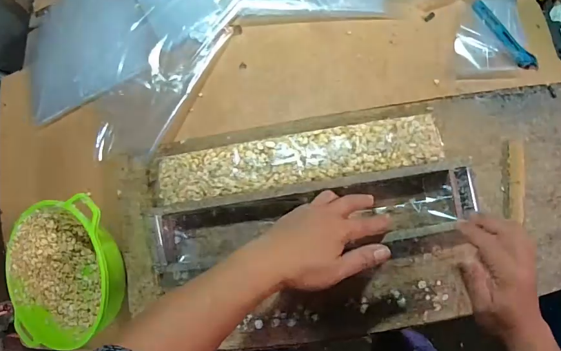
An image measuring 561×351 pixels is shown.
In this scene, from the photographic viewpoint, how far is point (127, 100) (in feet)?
1.961

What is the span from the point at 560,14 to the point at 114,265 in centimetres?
81.2

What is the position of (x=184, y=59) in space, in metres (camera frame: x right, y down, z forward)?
(-0.152, -0.180, 0.589)

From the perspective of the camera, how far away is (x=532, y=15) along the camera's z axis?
0.529 m

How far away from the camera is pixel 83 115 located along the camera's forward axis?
0.602 metres

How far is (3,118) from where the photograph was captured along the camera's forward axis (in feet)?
2.064

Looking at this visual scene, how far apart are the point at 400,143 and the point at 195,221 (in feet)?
0.961

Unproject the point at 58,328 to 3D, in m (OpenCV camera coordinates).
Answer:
(-0.338, 0.223, 0.497)

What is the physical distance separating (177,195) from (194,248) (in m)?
0.081

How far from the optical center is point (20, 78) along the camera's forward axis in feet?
2.105

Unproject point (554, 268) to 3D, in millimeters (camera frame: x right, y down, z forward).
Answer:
(383, 131, 453)

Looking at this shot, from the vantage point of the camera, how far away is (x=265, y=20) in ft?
1.928

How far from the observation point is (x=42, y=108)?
61.2 cm

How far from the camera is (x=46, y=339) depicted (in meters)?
0.475

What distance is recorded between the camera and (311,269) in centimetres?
38.5

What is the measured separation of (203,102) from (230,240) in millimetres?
207
